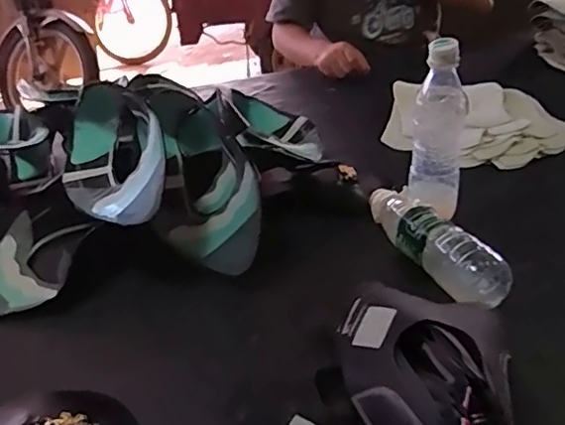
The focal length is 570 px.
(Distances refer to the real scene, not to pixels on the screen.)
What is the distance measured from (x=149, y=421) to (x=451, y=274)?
33.2 cm

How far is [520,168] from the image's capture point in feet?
2.860

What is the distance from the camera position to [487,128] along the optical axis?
0.923 m

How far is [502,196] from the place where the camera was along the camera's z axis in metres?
0.828

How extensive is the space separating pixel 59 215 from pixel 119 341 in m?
0.224

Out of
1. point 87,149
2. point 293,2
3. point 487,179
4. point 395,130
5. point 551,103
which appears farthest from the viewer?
point 293,2

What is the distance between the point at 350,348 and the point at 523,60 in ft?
3.443

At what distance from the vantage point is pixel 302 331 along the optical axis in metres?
0.577

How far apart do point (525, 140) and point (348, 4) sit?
0.689 metres

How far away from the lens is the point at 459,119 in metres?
0.703

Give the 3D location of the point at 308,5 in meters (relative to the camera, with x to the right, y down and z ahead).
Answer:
(0.066, -0.517, 1.424)

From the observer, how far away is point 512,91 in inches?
41.20

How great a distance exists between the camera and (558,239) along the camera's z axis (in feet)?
2.462

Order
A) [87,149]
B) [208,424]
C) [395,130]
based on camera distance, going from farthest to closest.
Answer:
[395,130]
[87,149]
[208,424]

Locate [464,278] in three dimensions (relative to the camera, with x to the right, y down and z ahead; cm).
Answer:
(18.8, 6.8, 58.9)

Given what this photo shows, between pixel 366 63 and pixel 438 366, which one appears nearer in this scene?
pixel 438 366

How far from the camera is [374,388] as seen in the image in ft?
1.567

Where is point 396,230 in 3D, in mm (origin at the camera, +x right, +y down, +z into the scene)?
(137, 22, 681)

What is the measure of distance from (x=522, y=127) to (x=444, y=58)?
33.1cm

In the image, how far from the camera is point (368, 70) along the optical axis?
1189 millimetres

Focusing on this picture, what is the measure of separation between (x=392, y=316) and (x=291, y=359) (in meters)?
0.103

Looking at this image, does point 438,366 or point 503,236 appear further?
point 503,236

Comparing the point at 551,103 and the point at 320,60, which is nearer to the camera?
the point at 551,103
